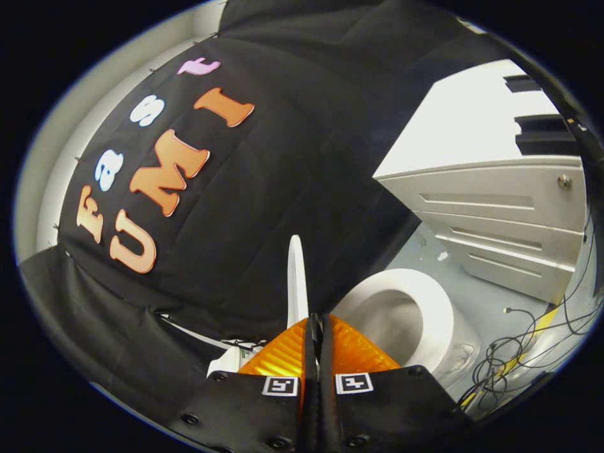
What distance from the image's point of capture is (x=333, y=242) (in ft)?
3.633

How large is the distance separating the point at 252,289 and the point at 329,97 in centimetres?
126.1

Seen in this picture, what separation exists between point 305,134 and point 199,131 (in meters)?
0.531

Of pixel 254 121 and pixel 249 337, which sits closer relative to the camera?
pixel 254 121

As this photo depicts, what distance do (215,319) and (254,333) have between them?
11.21 inches

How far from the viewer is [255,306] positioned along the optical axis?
3.766 ft

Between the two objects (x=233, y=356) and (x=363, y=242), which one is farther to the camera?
(x=363, y=242)

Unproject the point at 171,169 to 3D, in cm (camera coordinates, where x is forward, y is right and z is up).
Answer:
(85.4, -64.7, 32.8)

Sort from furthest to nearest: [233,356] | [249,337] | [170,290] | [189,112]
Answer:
[249,337] → [170,290] → [189,112] → [233,356]

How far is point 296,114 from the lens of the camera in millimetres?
901

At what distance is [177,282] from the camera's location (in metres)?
1.003

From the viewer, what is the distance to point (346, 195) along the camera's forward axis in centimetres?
105.1

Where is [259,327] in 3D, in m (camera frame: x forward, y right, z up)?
(1.209, -0.291, -0.757)

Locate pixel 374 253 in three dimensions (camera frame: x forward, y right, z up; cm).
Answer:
(118.2, 43.2, -18.4)

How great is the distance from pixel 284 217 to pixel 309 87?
0.813m

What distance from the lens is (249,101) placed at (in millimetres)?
848

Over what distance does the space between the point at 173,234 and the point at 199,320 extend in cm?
68.5

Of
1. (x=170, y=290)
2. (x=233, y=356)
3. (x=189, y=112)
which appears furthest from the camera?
(x=170, y=290)

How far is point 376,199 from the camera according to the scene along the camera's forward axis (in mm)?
1085

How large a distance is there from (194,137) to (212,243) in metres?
0.619

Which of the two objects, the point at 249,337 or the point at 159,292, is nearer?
the point at 159,292

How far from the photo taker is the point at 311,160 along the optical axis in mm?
975

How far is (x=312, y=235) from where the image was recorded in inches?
42.22
